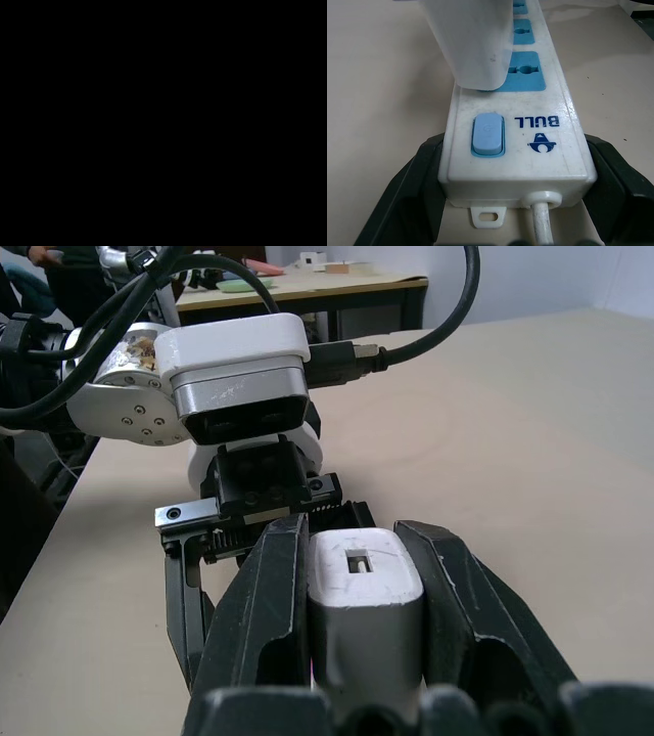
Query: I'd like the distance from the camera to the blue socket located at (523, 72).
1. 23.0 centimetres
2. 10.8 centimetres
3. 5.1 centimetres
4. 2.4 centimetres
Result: 2. 10.8 centimetres
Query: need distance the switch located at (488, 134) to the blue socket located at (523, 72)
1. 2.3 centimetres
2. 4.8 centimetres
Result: 2. 4.8 centimetres
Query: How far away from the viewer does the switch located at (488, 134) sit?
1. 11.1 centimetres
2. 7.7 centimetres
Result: 2. 7.7 centimetres
